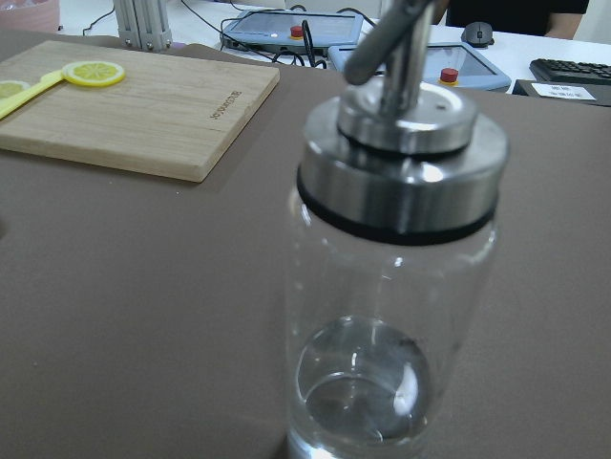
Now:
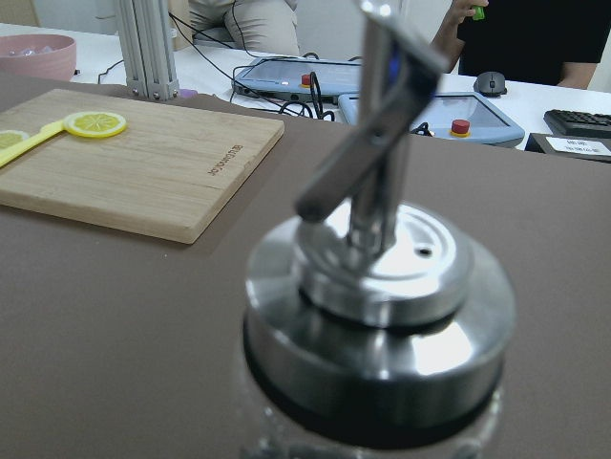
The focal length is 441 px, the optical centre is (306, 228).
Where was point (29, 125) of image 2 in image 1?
[27, 75]
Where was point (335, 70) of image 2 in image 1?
[323, 22]
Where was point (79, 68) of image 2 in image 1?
[63, 23]
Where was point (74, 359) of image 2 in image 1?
[105, 280]
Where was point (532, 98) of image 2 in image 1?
[518, 48]
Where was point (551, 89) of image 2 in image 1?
[537, 39]
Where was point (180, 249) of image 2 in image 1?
[190, 187]
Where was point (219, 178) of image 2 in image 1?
[221, 121]
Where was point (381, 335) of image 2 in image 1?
moved
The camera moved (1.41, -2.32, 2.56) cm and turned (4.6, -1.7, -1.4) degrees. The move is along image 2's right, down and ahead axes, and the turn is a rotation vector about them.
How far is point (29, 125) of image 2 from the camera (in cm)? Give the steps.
Same point in image 1: (27, 75)
Lens distortion: small
Corrected for the turn = (27, 75) rotated by (-4.6, 1.7, 1.4) degrees = (55, 110)
Parallax in x = 55 - 29 = 26 px
Pixels from centre = 55 - 306 = -251 px
Depth = (focal length × move right - pixels from centre × move ahead) / parallax = (441 × 1.41 - (-251) × 2.56) / 26 = (621.81 - (-642.56)) / 26 = 1264.37 / 26 = 48.6 cm
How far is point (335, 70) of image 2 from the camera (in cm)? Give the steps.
Same point in image 1: (323, 22)
Lens distortion: small
Corrected for the turn = (323, 22) rotated by (-4.6, 1.7, 1.4) degrees = (340, 64)
Parallax in y = 64 - 70 = -6 px, too small to triangulate
Depth by eye ≈ 102.7 cm
